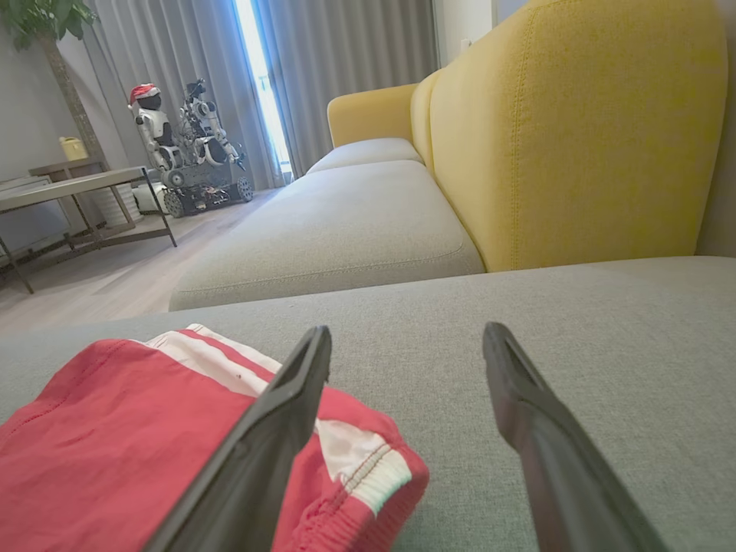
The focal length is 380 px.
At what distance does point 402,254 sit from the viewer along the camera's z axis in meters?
0.641

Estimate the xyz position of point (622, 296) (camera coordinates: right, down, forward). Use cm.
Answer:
(23.5, 1.8, 32.7)

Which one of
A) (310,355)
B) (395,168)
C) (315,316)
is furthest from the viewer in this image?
(395,168)

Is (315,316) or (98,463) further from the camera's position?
(315,316)

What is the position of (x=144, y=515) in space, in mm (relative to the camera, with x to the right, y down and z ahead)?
(-110, 118, 182)

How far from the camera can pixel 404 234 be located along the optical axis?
685mm

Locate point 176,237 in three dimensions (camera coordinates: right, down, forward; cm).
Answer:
(-125.8, -25.0, 262.7)

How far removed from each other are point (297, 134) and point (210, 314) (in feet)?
11.864

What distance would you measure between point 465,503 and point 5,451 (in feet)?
0.946

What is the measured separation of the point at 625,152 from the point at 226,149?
3.420 m

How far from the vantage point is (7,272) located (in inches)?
99.42

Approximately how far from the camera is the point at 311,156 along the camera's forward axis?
382.3 centimetres

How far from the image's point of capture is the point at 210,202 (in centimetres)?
335.9

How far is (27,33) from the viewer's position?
2.786 meters

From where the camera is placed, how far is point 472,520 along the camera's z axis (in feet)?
0.547

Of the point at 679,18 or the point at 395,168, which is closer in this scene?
the point at 679,18

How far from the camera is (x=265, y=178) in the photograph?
12.910ft

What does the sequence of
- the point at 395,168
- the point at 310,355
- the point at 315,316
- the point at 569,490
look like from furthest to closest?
the point at 395,168 > the point at 315,316 > the point at 310,355 > the point at 569,490

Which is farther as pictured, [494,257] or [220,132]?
[220,132]

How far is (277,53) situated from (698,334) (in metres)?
3.954

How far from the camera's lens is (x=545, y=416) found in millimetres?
70

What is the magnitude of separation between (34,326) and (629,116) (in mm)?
2075

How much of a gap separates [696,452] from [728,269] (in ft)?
1.008
